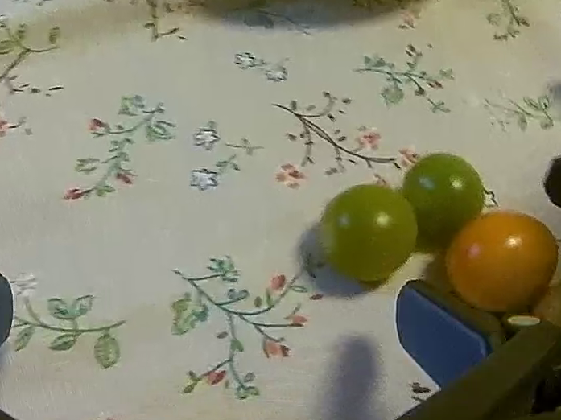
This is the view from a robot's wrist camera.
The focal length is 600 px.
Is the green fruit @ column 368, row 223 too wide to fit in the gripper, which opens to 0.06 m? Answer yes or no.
No

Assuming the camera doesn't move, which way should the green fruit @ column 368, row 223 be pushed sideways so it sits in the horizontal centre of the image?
left

